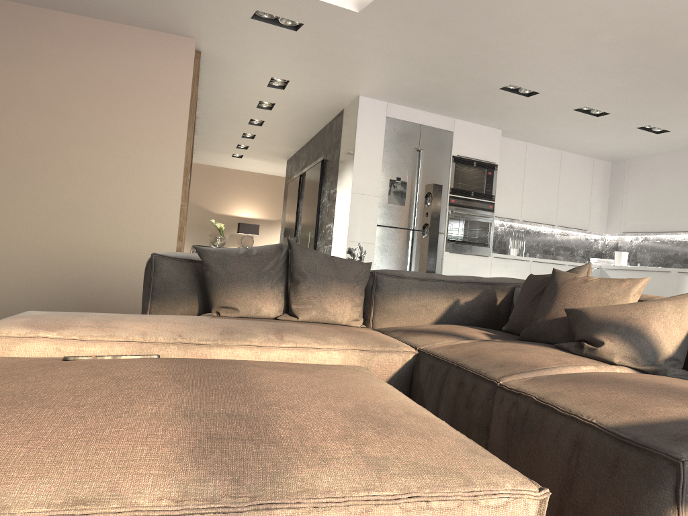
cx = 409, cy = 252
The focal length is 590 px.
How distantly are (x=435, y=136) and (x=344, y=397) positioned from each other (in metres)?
5.75

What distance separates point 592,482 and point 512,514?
47 cm

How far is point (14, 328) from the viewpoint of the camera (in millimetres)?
1946

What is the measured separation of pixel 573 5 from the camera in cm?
383

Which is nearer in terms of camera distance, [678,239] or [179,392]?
[179,392]

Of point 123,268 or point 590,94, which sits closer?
point 123,268

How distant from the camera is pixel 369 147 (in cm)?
629

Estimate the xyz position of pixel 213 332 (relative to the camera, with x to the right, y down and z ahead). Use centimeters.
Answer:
(-73, 30, 220)

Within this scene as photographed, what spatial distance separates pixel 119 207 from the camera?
4784mm

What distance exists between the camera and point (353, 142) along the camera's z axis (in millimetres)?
6292

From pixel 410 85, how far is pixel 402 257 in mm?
1839

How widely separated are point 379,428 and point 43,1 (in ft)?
16.1

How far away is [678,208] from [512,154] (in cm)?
219

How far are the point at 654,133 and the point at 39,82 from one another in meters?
6.06

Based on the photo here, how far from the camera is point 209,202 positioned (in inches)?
469

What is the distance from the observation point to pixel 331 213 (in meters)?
6.91

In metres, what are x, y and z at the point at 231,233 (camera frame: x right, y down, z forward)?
(-3.65, -0.38, 12.15)

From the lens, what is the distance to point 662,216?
7.64m

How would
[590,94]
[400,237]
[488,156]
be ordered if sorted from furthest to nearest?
[488,156], [400,237], [590,94]

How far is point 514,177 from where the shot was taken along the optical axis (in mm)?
7590

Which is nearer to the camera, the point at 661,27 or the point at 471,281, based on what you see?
the point at 471,281

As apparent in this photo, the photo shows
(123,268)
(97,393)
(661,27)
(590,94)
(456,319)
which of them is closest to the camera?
(97,393)

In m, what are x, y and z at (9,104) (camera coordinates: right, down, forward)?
(-3.06, -1.13, 4.52)
